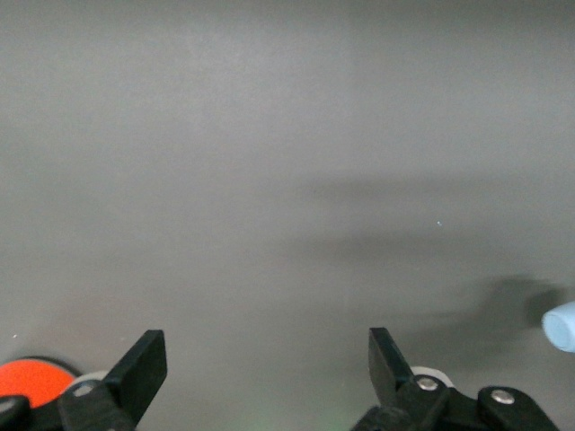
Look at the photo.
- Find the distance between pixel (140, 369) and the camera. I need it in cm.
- I'd say 12.6 centimetres.
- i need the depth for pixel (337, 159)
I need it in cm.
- Depth: 49.3 centimetres.
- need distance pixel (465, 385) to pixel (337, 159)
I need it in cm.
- Estimated: 46.1 centimetres.
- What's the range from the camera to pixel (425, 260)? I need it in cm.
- About 53.6 centimetres from the camera.
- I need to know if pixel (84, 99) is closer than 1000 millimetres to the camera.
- Yes
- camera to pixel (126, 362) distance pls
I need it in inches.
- Roughly 4.8 inches.
